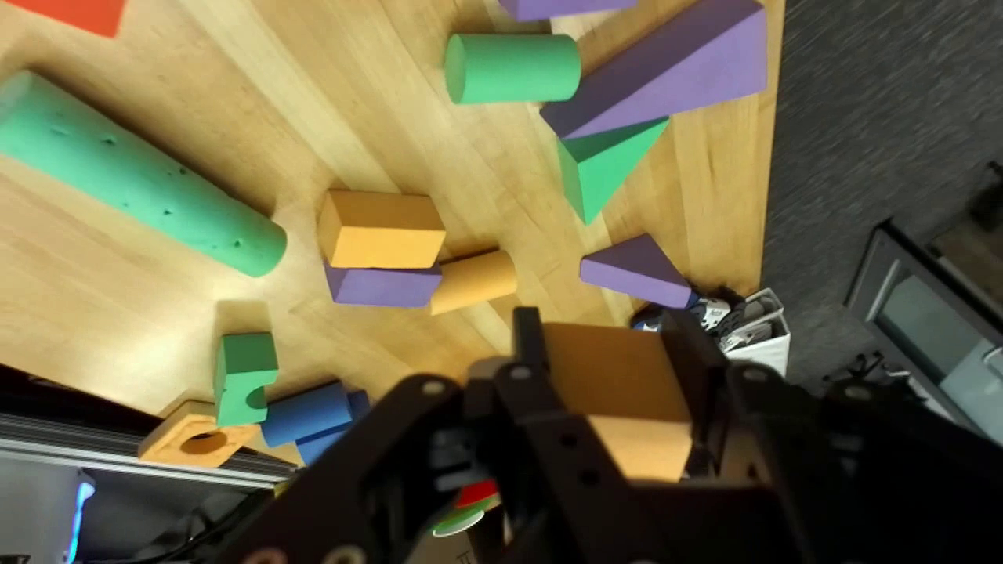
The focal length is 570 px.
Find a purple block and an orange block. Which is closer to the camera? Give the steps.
Purple block: pixel (631, 269), depth ≈ 55.6 cm
Orange block: pixel (381, 232), depth ≈ 38.2 cm
Compare the depths: 38.2 < 55.6
Closer to the camera: orange block
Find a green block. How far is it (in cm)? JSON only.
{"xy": [248, 361], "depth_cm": 44.4}
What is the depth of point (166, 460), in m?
0.520
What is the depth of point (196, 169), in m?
0.333
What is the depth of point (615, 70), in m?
0.384
